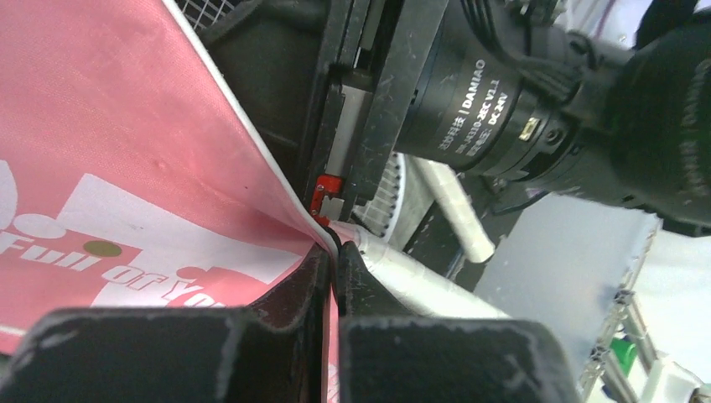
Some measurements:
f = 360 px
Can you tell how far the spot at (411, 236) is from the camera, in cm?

35.3 cm

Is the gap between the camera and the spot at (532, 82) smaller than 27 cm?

yes

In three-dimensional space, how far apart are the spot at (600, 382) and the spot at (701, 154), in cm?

81.6 cm

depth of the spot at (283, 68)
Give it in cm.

11.1 cm

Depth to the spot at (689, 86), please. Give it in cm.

8.9 cm

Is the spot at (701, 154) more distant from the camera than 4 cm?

yes

